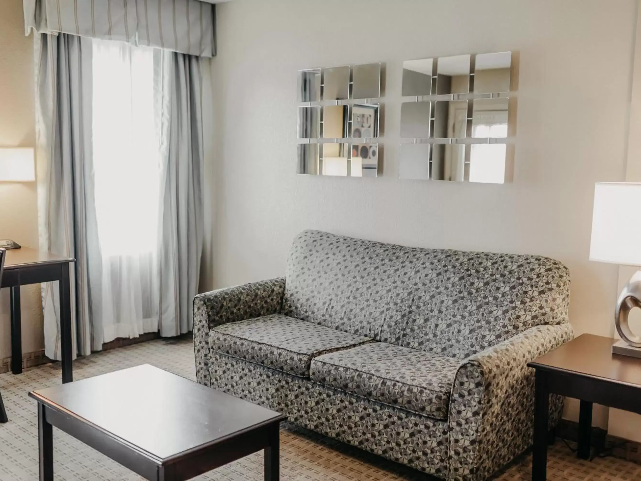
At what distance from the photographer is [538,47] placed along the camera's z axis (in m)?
3.10

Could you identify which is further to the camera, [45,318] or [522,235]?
[45,318]

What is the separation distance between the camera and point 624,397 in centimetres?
229

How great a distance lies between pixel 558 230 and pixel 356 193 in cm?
126

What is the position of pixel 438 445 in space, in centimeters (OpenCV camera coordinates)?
(47, 81, 255)

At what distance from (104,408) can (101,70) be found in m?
2.61

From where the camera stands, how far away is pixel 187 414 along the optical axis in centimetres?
227

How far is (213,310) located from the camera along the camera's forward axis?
3.49 m

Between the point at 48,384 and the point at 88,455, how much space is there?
999 millimetres

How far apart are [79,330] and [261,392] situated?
5.06 ft

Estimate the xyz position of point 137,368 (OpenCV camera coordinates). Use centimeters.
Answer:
(-78, 55, 278)

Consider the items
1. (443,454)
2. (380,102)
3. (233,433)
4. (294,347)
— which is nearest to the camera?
(233,433)

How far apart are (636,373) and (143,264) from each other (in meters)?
3.24

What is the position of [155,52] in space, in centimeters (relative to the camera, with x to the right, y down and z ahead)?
(-112, -128, 441)

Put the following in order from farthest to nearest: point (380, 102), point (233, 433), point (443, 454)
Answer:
point (380, 102) → point (443, 454) → point (233, 433)

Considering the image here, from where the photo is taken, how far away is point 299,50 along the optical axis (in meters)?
4.13

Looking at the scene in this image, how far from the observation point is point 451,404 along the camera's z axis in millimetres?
2481

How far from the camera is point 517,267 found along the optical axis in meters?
3.02

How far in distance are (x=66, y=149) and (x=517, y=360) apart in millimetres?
2905

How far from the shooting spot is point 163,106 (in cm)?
448

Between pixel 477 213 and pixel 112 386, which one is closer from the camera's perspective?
pixel 112 386

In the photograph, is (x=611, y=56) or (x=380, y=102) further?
(x=380, y=102)

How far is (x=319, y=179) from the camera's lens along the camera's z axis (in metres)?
4.09
